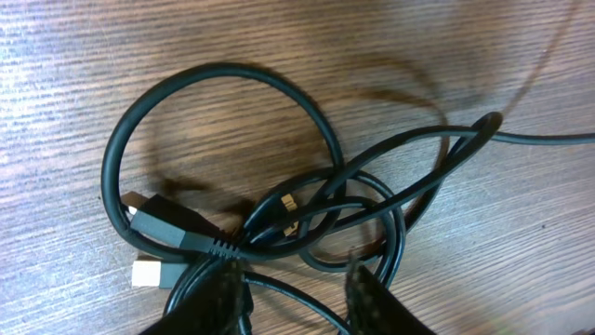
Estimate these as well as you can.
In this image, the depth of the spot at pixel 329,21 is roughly 14 cm.
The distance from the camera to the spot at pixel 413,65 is 16 cm.
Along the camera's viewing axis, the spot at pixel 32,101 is 11 cm out.
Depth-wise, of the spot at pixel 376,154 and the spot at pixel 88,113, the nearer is the spot at pixel 88,113.
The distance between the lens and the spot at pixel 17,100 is 11 cm.
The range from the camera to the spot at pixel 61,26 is 11 cm.
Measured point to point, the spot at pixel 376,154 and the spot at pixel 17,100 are 15 cm apart.
